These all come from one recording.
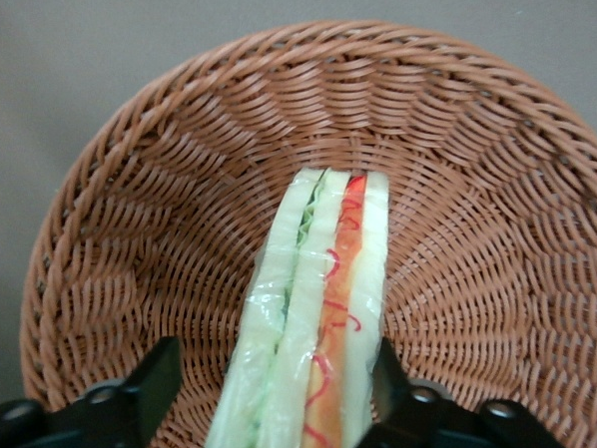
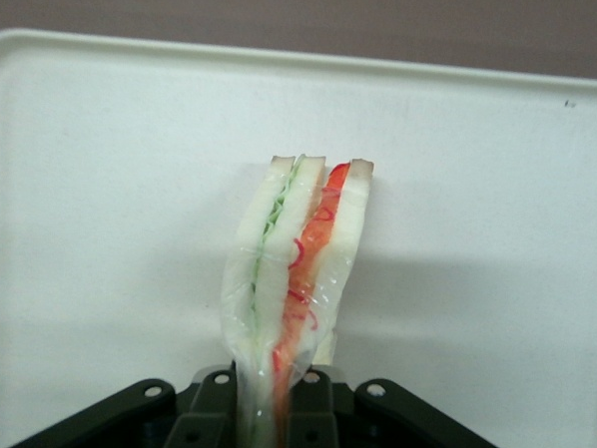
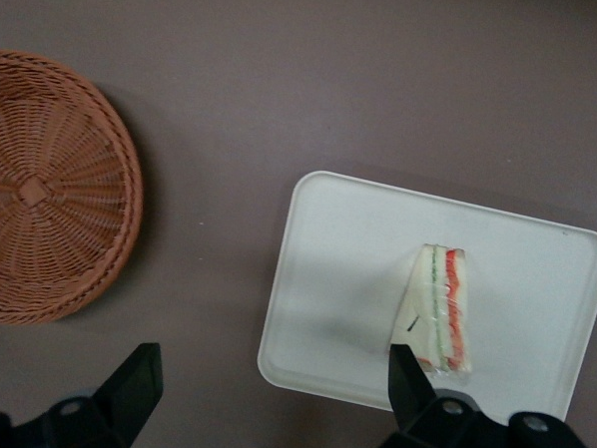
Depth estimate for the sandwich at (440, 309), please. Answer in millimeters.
Along the camera's viewing axis, the sandwich at (440, 309) is 408 mm out.

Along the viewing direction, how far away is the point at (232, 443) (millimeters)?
Relative to the camera, the point at (232, 443) sits at a depth of 486 mm.

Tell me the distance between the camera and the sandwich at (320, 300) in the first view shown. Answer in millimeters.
The sandwich at (320, 300) in the first view shown is at a depth of 143 mm.

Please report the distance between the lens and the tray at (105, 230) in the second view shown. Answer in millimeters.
Measured from the camera, the tray at (105, 230) in the second view shown is 214 mm away.

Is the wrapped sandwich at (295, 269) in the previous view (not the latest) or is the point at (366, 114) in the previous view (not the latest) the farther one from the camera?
When the wrapped sandwich at (295, 269) in the previous view (not the latest) and the point at (366, 114) in the previous view (not the latest) are compared by camera distance, the farther is the point at (366, 114) in the previous view (not the latest).

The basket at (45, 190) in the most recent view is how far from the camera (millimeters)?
Relative to the camera, the basket at (45, 190) in the most recent view sits at a depth of 455 mm.

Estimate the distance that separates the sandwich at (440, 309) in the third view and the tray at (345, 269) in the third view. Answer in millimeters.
The straight-line distance between the sandwich at (440, 309) in the third view and the tray at (345, 269) in the third view is 115 mm.

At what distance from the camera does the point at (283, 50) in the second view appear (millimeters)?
The point at (283, 50) in the second view lies at roughly 210 mm from the camera.

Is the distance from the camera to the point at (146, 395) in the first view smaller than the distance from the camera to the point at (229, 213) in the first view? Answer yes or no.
yes

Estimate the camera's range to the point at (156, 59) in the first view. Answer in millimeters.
The range from the camera to the point at (156, 59) in the first view is 214 mm.

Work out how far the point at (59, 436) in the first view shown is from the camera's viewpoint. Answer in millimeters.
By my estimate, the point at (59, 436) in the first view shown is 101 mm from the camera.

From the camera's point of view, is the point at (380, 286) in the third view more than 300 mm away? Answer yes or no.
yes

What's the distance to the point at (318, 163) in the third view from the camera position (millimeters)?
Looking through the camera, the point at (318, 163) in the third view is about 452 mm away.

